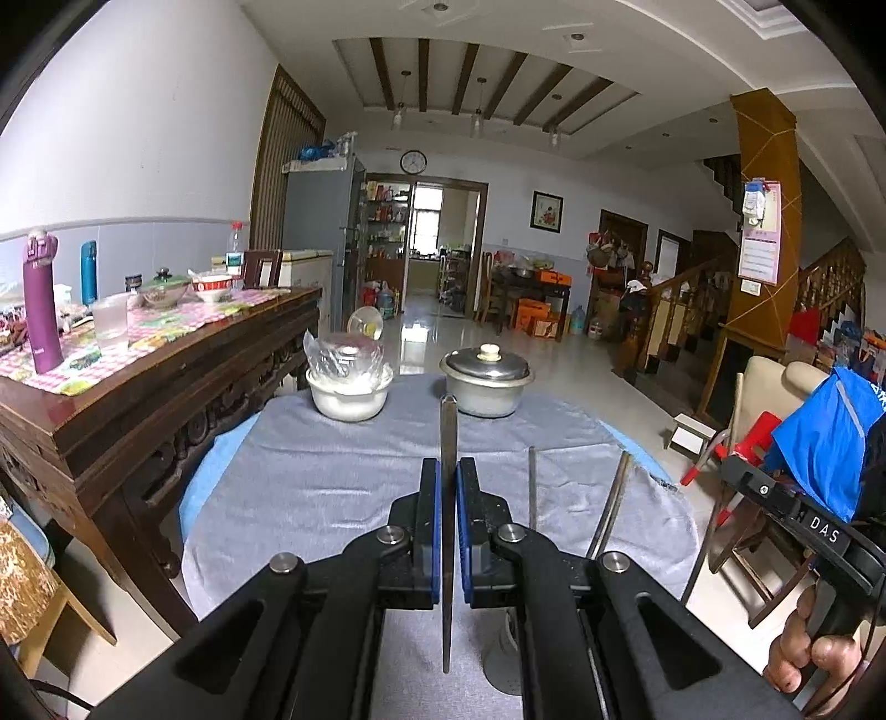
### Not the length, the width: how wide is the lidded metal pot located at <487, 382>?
19.6 centimetres.

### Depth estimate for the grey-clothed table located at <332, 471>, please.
51.0 centimetres.

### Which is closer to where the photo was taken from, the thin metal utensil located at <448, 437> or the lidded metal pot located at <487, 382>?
The thin metal utensil.

